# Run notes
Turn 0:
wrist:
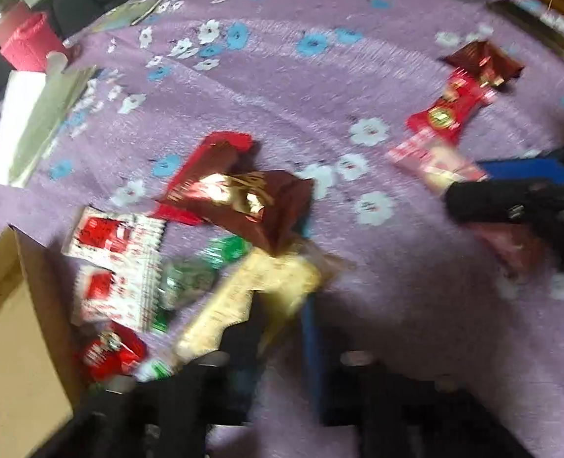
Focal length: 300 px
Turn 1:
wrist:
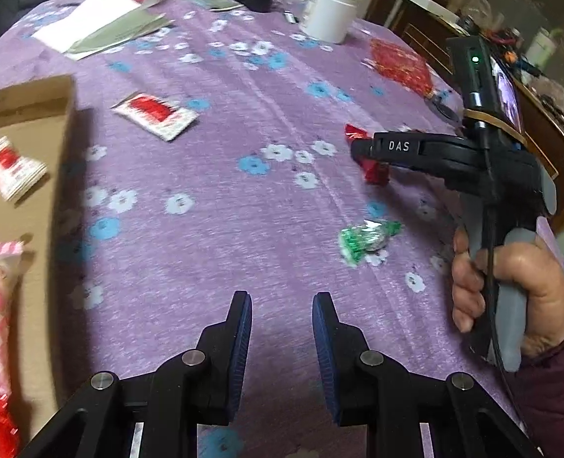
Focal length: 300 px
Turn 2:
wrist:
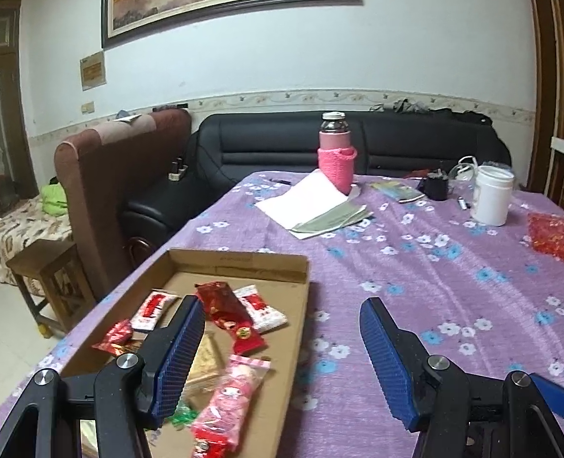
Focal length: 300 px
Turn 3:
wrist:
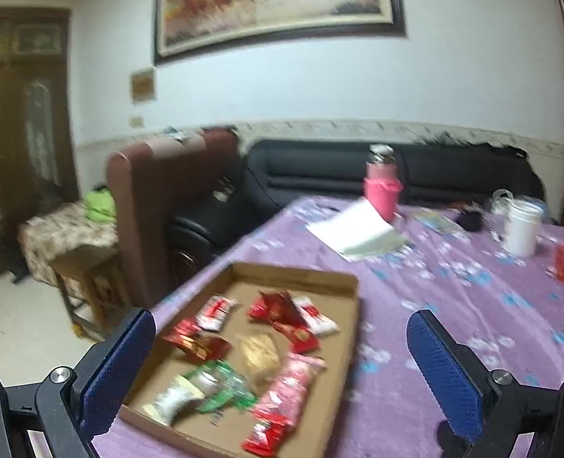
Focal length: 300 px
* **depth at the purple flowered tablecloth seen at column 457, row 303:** 0.40 m
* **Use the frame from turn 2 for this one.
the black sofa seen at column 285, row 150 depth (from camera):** 1.63 m
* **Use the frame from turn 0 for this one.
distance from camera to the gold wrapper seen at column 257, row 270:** 0.13 m
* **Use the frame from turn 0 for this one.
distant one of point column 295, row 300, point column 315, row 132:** point column 315, row 132
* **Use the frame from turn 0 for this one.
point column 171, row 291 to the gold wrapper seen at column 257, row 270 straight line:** 0.04 m
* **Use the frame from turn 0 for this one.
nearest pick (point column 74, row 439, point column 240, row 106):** point column 74, row 439
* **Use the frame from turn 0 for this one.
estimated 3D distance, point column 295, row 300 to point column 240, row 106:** 0.14 m
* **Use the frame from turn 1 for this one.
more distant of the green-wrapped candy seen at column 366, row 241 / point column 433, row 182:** point column 433, row 182
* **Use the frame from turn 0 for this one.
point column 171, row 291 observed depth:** 0.13 m
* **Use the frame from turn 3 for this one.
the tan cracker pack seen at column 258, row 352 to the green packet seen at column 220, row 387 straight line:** 0.06 m
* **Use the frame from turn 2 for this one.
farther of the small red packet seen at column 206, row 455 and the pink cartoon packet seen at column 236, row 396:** the pink cartoon packet
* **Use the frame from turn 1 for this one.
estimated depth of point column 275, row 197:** 0.23 m
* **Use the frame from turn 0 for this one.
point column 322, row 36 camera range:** 0.20 m
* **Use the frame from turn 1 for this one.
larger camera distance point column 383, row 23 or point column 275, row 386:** point column 383, row 23
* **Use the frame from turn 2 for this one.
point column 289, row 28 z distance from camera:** 1.54 m
